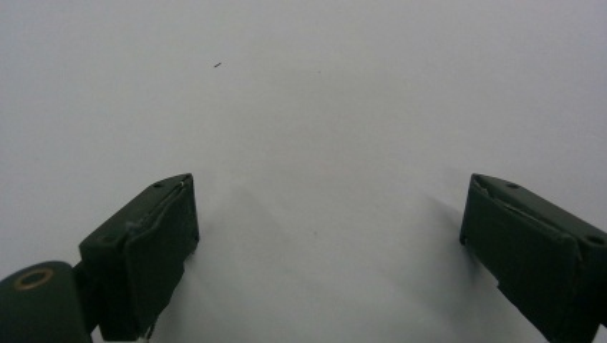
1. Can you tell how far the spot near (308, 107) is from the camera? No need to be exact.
13 cm.
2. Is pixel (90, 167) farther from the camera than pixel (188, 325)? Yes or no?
Yes.
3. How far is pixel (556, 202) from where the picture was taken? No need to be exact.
11 cm.
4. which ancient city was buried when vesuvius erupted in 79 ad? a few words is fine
pompeii, in roman italy
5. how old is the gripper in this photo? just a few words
can't tell from the photo
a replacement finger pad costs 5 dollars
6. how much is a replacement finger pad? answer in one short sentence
a replacement finger pad costs 5 dollars.
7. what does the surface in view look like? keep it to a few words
plain, pale grey or white
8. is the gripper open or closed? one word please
open
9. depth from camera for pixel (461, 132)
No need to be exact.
12 cm.
